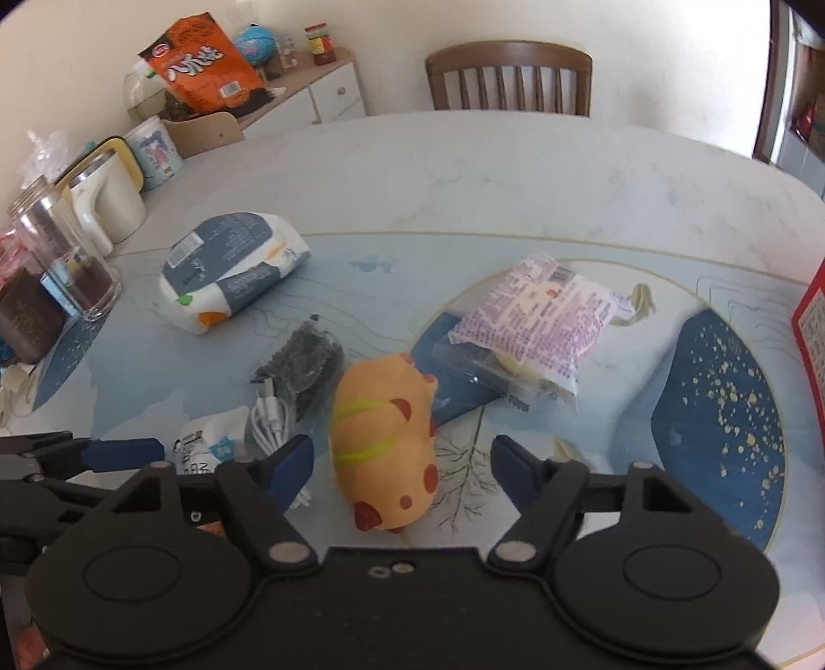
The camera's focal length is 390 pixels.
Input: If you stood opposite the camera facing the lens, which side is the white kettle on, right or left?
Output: right
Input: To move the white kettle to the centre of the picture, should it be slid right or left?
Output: right
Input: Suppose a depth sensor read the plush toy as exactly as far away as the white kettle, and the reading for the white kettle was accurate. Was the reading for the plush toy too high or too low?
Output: too high
